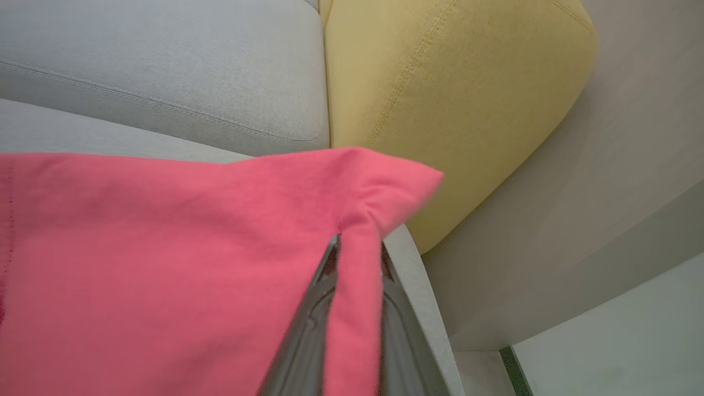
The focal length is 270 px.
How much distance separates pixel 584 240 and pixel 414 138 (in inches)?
11.34

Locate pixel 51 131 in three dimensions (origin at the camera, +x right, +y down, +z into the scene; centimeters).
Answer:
(-30.2, -8.9, 25.6)

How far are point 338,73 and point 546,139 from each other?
0.472 metres

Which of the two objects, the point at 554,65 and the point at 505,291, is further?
the point at 505,291

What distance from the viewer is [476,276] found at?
1.762 feet

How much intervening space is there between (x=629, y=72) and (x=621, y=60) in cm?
2.6

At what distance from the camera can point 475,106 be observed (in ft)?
1.239

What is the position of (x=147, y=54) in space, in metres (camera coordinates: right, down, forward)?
(-0.330, -0.267, 0.421)

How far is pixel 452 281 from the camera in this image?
1.938ft

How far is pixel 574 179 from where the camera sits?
0.404 meters

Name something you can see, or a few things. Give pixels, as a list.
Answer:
- garment (165, 264)

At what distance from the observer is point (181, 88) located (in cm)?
41.1

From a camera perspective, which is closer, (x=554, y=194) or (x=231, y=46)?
(x=554, y=194)

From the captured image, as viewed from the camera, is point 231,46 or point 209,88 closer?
point 209,88

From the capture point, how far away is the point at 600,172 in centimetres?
37.4

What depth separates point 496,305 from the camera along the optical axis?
49.3 cm

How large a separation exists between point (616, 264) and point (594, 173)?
148 mm

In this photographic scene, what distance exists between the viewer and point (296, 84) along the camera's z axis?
0.582 metres
